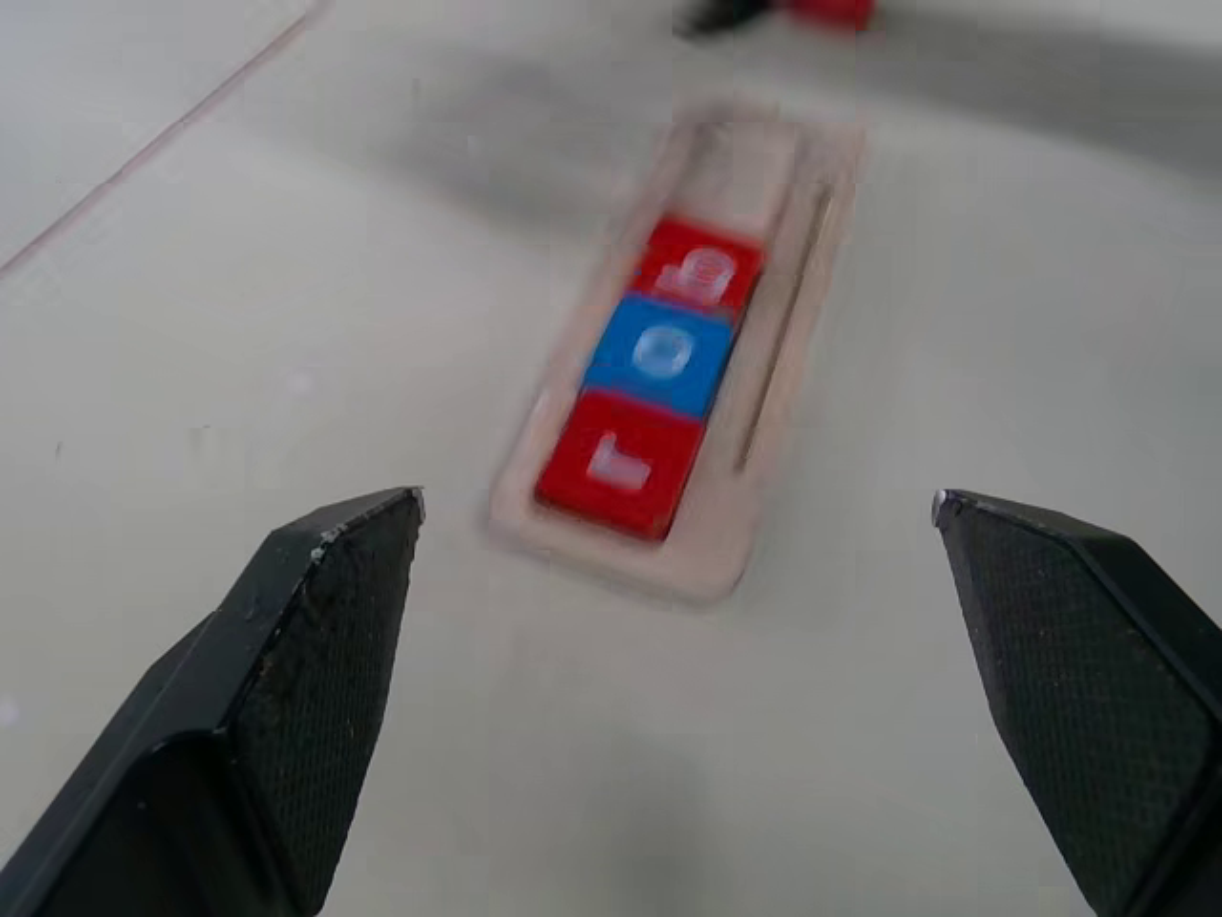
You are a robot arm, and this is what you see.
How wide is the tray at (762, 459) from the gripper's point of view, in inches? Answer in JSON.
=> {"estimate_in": 2.5}
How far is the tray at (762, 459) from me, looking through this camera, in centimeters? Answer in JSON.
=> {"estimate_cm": 18.2}
